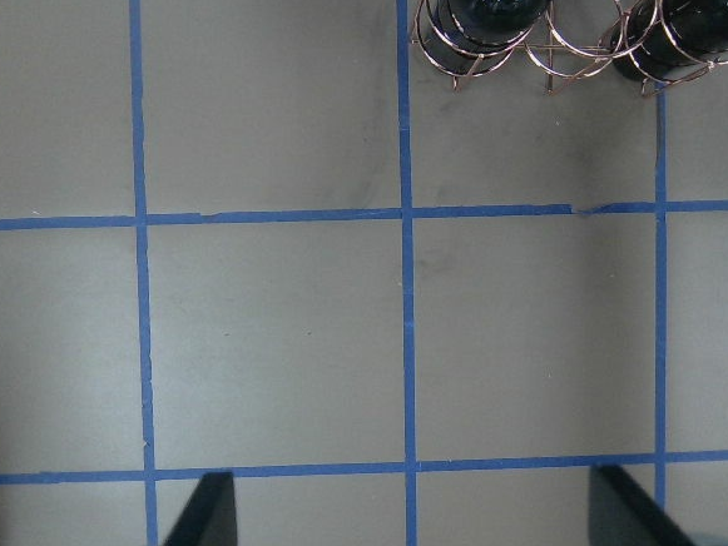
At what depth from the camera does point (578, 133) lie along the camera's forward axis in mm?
532

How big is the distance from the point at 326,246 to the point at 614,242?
0.884 ft

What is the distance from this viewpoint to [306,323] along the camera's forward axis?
21.31 inches

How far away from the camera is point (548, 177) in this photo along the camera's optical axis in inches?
21.03

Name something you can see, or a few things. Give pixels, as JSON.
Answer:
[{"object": "basket", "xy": [550, 49]}]

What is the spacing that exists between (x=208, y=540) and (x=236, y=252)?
43.0 cm

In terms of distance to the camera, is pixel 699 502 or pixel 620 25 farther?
pixel 699 502

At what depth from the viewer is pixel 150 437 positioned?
54.6 centimetres

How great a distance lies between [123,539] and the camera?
55.3cm

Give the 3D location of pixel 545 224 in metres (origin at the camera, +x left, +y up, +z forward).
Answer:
(-0.169, 0.045, 0.537)

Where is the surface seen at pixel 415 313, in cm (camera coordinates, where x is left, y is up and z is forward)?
(-4.8, -3.8, 54.2)

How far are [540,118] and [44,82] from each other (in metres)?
0.454

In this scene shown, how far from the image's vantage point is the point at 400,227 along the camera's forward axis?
1.759ft

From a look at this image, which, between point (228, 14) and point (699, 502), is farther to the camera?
point (699, 502)

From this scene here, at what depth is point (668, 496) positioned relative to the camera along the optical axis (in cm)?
55.6

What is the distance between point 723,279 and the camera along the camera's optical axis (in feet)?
1.780

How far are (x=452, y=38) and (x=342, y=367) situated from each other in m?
0.301
